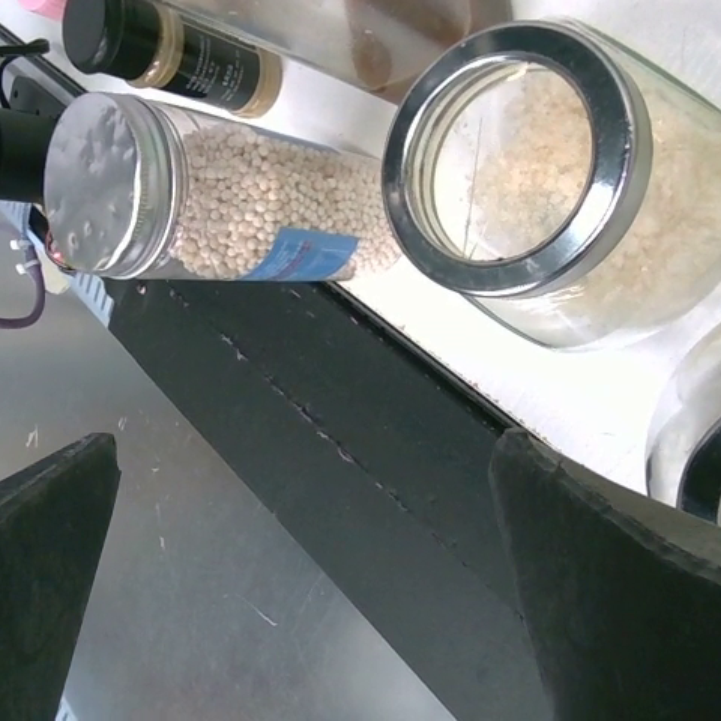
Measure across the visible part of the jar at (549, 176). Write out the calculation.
Real span ≈ 10.1 cm
Edges: (411, 89), (715, 280)
Span in pixels = √((715 − 411)² + (280 − 89)²) = 359 px
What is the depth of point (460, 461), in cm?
29.5
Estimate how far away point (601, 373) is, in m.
0.251
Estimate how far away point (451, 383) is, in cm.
30.0
